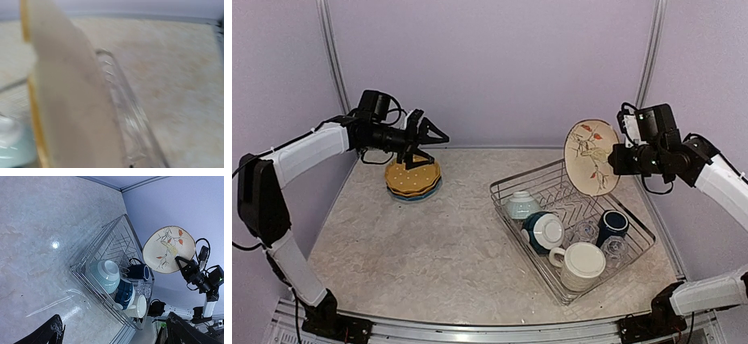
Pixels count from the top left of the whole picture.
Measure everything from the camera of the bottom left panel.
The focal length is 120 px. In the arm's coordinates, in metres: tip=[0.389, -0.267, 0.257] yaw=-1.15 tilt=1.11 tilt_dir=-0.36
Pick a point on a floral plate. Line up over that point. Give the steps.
Floral plate: pixel (169, 248)
Where the gripper would land: (27, 298)
Offset right in the image ≈ 0.348 m
Offset up in the image ≈ 0.158 m
Image right, in the arm's axes = (cos(yaw), sin(yaw)) = (cos(-1.15), sin(-1.15)) = (0.408, -0.913)
Image up, in the arm's axes = (-sin(yaw), cos(yaw)) = (0.913, 0.408)
Move = offset right × image right + offset up × image up = 0.348 × (0.408, -0.913) + 0.158 × (0.913, 0.408) = (0.286, -0.253) m
New position = tip + move = (0.389, -0.267) + (0.286, -0.253) = (0.675, -0.520) m
Length of the move = √(0.286² + (-0.253)²) = 0.382 m
Lined up already (within 0.02 m)? 0.382 ≥ 0.02, so no
